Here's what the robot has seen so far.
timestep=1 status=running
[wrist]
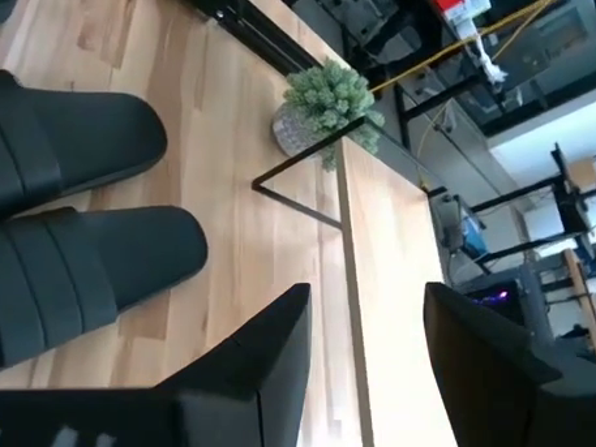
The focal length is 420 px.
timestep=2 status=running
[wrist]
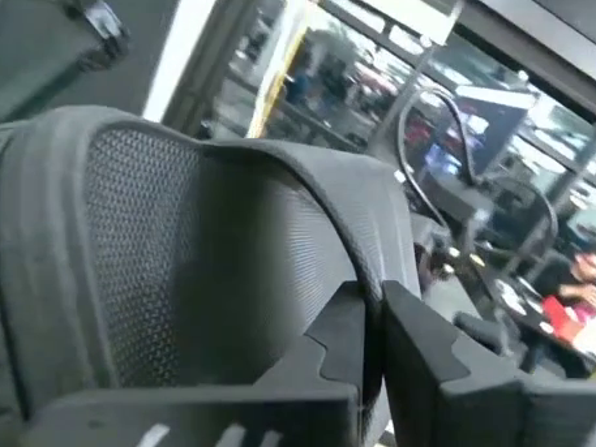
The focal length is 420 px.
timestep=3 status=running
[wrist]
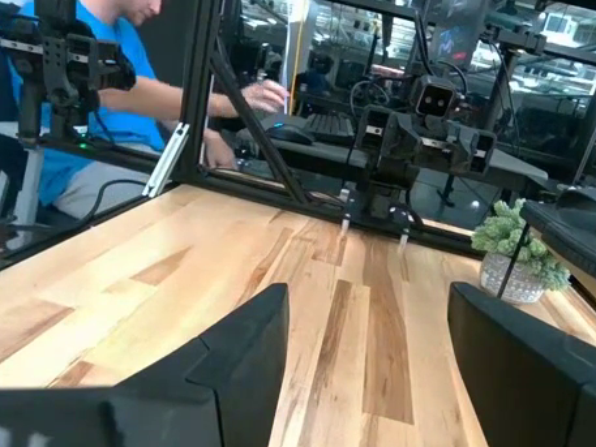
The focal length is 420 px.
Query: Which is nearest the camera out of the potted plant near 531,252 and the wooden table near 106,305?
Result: The wooden table
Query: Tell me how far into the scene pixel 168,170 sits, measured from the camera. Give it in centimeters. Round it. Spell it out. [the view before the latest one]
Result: Thirteen centimetres
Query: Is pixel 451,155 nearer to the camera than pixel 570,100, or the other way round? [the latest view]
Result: Pixel 451,155
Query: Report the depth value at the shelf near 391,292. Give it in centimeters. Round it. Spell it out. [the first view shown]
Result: Forty-three centimetres
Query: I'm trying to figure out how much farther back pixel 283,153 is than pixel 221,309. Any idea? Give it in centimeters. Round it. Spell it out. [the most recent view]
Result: Sixty-one centimetres
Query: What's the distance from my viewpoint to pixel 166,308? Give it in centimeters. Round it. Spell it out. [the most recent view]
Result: Forty-two centimetres
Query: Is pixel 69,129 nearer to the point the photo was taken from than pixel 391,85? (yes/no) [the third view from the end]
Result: Yes
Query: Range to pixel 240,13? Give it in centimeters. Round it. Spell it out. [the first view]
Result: Sixty-three centimetres
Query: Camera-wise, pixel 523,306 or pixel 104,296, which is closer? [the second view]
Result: Pixel 104,296
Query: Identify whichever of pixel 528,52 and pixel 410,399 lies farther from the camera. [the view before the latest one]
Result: Pixel 528,52
